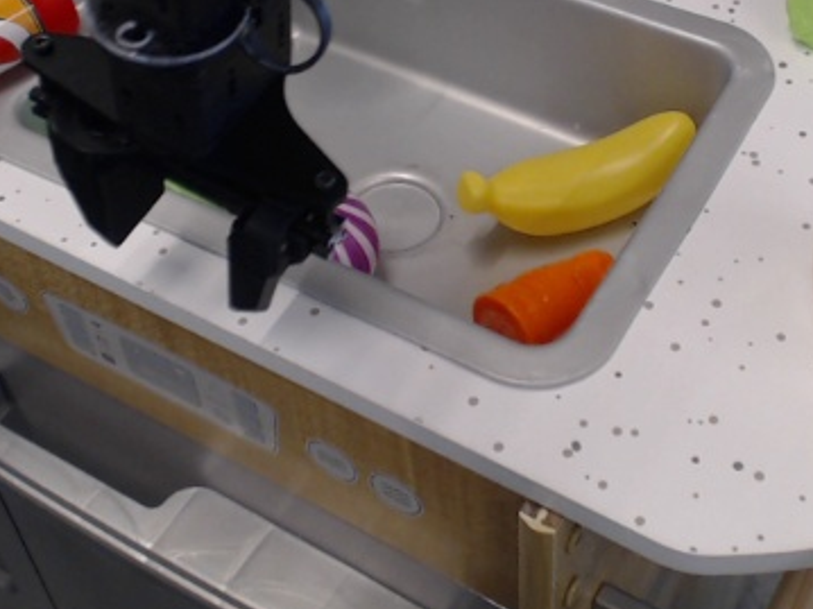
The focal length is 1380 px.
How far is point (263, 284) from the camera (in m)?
0.400
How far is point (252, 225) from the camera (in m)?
0.380
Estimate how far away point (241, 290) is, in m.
0.413
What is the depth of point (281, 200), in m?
0.380
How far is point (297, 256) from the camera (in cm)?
42.8
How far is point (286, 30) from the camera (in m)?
0.384
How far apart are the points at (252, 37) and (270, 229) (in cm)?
5.4
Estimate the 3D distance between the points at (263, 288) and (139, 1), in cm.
10.6
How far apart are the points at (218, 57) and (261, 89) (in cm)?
4.8
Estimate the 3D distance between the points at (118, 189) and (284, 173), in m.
0.088
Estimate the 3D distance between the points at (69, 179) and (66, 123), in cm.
3.0
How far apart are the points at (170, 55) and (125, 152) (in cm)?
10.2
